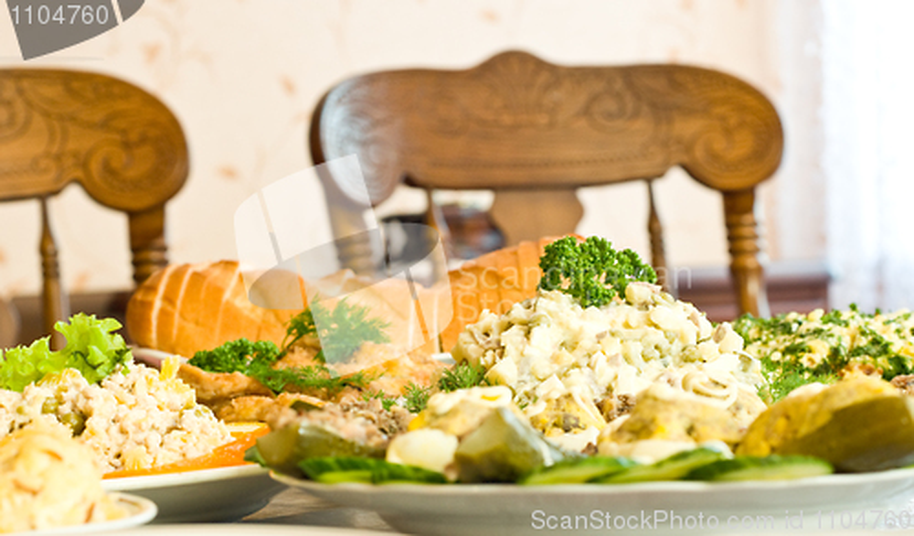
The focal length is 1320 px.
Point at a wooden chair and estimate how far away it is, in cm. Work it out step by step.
Position in the image: (552, 143)
Edge pixels: (311, 132), (779, 158)
Span in pixels = √((779 - 311)² + (158 - 132)²) = 469 px
Actual span ≈ 45.7 cm
Depth = focal length × actual span / span in pixels = 1320 × 45.7 / 469 = 128.6 cm
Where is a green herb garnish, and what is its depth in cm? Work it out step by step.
Position in the image: (591, 269)
Edge pixels: (540, 266), (655, 275)
Span in pixels = √((655 - 540)² + (275 - 266)²) = 115 px
Actual span ≈ 5.1 cm
Depth = focal length × actual span / span in pixels = 1320 × 5.1 / 115 = 58.5 cm
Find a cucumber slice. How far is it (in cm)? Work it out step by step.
Position in the image: (366, 471)
Edge pixels: (298, 465), (446, 480)
Span in pixels = √((446 - 298)² + (480 - 465)²) = 149 px
Actual span ≈ 4.8 cm
Depth = focal length × actual span / span in pixels = 1320 × 4.8 / 149 = 42.5 cm
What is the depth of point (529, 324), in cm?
55.3
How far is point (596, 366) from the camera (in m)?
0.526
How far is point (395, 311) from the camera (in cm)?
68.2
